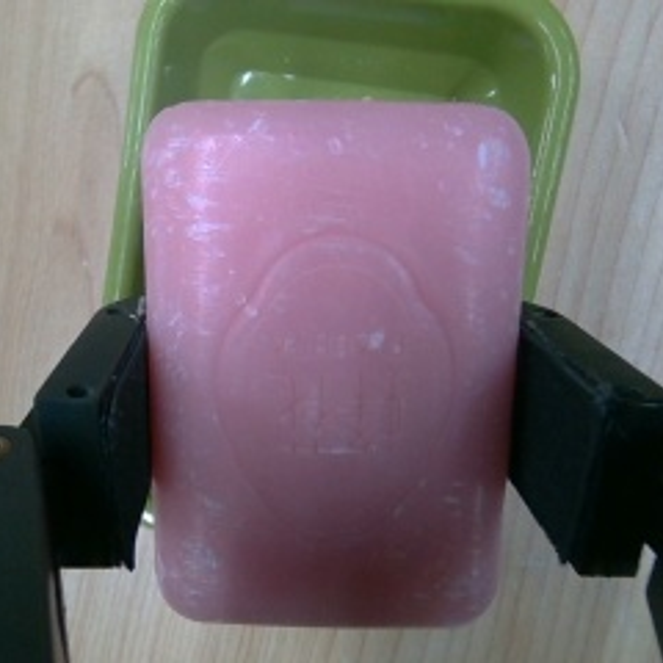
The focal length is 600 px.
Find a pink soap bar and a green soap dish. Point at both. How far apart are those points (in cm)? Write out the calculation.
Pink soap bar: at (338, 208), depth ≈ 7.4 cm
Green soap dish: at (484, 51), depth ≈ 12.8 cm
Offset in the image plane ≈ 5.9 cm
Depth offset = 12.8 − 7.4 = 5.4 cm
Distance = √(offset in the image plane² + depth offset²) = √(5.9² + 5.4²) = 8.0 cm
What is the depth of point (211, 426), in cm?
8.1
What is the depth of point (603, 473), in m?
0.070
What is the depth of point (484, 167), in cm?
7.3
